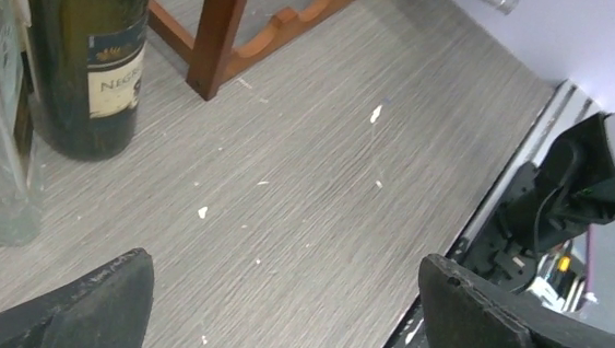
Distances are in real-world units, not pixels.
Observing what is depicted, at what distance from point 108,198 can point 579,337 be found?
36.3 centimetres

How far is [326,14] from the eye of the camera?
0.562 m

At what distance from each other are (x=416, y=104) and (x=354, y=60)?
9.0cm

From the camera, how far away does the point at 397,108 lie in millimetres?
552

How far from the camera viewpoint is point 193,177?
0.414 m

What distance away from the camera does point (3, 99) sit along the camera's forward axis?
0.219 m

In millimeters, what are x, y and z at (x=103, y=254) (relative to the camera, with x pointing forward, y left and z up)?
(354, 157, -62)

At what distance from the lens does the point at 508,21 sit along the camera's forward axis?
702mm

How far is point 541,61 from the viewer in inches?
28.05

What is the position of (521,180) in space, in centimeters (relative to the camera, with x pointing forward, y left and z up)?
(55.9, -25.0, -0.8)

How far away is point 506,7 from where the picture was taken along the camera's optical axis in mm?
581

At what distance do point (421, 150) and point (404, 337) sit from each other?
0.214 metres

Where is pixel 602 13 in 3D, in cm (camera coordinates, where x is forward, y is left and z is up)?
(64.0, -38.6, 20.9)

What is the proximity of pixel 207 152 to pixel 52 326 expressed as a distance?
0.351 m

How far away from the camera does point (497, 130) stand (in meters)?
0.601

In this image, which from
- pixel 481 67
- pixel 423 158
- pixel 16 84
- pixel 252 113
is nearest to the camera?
pixel 16 84

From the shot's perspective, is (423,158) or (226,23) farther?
(423,158)

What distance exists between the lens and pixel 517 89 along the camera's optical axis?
659 mm

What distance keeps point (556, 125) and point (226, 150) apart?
46.3 centimetres

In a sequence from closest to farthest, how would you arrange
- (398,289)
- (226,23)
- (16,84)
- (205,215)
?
(16,84) < (226,23) < (205,215) < (398,289)

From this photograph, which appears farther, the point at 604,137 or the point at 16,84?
the point at 604,137

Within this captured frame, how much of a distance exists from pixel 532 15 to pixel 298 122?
16.52 inches

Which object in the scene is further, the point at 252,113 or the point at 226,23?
the point at 252,113
